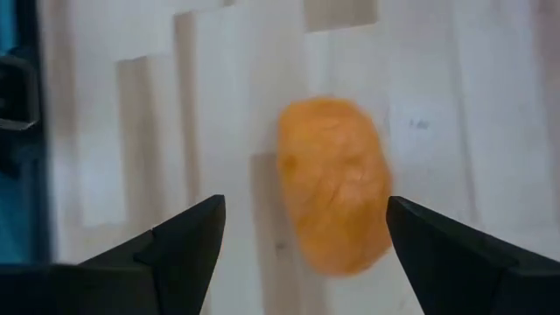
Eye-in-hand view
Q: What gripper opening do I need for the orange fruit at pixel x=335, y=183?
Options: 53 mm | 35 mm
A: 53 mm
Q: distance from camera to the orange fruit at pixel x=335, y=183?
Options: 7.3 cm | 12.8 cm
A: 12.8 cm
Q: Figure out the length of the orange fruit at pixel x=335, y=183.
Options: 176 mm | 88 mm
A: 88 mm
